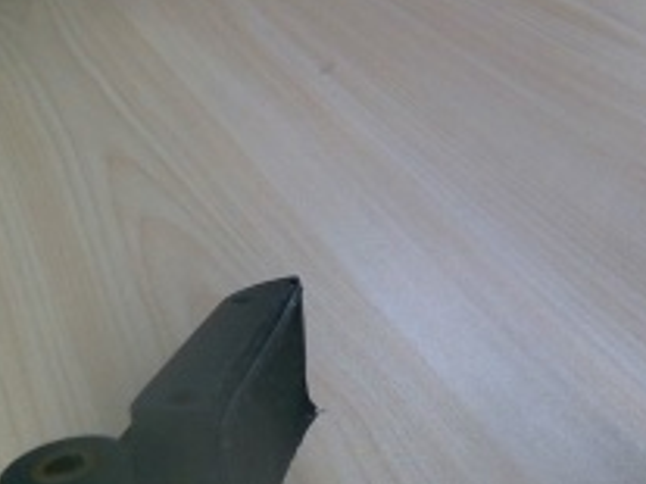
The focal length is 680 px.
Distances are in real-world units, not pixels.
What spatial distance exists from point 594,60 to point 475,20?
51 millimetres

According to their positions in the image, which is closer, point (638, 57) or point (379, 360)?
point (379, 360)

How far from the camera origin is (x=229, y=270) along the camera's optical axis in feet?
0.67

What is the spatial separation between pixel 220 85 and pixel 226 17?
4.9 cm

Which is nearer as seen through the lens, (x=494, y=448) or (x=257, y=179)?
(x=494, y=448)

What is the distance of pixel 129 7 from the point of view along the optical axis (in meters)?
0.34

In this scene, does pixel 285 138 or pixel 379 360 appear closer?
pixel 379 360

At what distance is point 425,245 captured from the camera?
185 mm

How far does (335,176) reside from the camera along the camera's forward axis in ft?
0.71

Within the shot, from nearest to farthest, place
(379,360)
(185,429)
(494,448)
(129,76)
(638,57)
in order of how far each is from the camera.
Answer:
(185,429) → (494,448) → (379,360) → (638,57) → (129,76)

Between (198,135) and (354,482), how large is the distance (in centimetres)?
14.7

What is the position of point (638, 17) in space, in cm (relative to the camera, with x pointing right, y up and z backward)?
(10.4, 7.5, -21.4)

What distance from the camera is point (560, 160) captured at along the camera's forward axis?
187mm

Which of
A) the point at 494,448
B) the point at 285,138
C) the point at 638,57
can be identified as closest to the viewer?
the point at 494,448

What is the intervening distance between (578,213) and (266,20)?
16.8cm

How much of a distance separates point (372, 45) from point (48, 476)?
8.35 inches

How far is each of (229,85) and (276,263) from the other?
0.312ft

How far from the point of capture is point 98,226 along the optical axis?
23.9 centimetres

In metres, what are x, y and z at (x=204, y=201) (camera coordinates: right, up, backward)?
(-0.036, 0.013, -0.229)

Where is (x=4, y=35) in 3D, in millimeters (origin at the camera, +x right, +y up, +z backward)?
(-146, 96, -357)

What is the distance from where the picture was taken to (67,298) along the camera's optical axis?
22.2cm

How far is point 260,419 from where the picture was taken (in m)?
0.08

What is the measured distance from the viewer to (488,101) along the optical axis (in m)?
0.21
